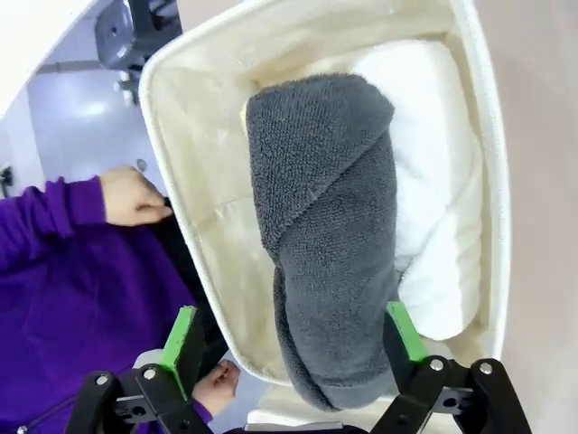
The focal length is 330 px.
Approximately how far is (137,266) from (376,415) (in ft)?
1.283

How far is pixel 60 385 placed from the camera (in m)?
0.295

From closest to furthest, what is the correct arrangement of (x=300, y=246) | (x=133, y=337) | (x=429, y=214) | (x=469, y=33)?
(x=469, y=33) < (x=300, y=246) < (x=429, y=214) < (x=133, y=337)

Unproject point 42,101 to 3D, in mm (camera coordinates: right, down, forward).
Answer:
(-1921, -943, 1926)

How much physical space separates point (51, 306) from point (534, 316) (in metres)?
0.564

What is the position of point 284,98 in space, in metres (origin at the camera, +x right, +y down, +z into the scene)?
(-0.002, -0.059, 0.149)

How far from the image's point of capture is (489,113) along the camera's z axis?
12.5 cm

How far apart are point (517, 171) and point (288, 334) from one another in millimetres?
225

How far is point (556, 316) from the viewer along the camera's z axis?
240mm

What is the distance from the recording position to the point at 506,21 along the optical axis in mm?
186

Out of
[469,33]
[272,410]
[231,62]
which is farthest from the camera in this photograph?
[272,410]

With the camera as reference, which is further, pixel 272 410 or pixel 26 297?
pixel 26 297

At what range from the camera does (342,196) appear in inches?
6.19

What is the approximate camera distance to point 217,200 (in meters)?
0.269

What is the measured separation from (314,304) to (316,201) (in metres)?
0.057

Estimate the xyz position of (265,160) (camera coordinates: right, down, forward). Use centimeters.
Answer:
(-1.1, -3.0, 15.7)

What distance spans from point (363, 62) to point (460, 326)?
0.203 m

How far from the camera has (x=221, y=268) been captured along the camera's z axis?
27.4 cm

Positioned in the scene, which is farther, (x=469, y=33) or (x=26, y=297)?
(x=26, y=297)

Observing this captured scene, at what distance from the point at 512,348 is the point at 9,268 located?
0.639 meters

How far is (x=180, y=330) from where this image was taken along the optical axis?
0.119 m

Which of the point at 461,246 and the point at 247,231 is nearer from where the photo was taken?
the point at 461,246

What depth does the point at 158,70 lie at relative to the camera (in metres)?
0.214
